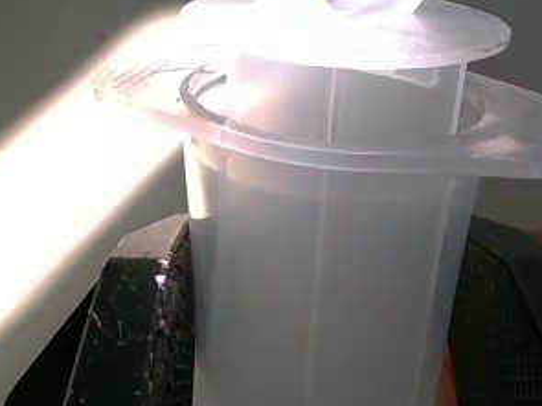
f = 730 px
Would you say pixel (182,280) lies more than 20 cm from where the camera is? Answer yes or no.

No.

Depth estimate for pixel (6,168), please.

Somewhere near 14.7 cm.

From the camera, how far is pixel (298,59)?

7.5 cm.

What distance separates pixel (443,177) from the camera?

Looks like 8.0 cm.

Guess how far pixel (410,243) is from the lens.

Approximately 8.3 cm.

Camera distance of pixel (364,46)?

Somewhere near 7.5 cm.

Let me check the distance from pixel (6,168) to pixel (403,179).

Around 9.6 cm.

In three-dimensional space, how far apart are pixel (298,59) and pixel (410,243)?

~2.5 cm

